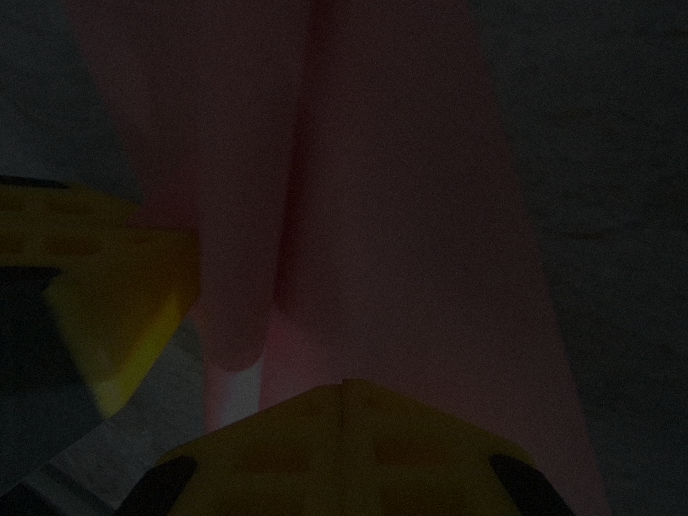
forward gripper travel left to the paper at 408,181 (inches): 0.2
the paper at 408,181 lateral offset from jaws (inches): 0.4 right
